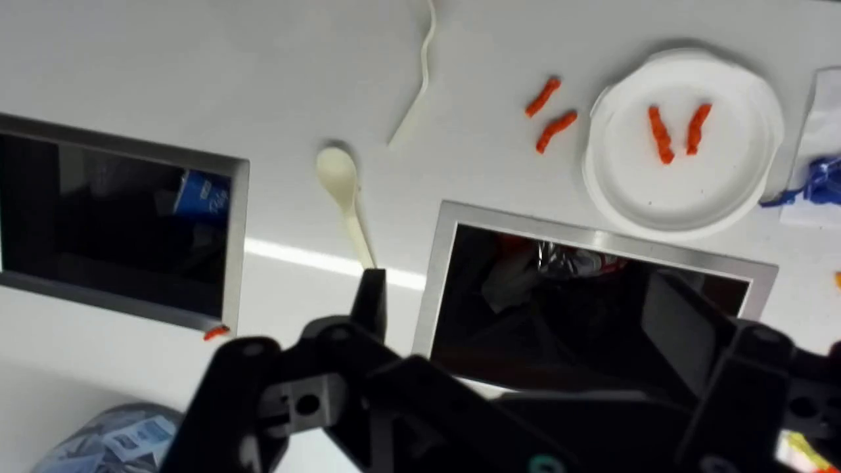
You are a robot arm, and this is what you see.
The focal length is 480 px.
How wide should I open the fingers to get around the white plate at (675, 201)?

14.2 centimeters.

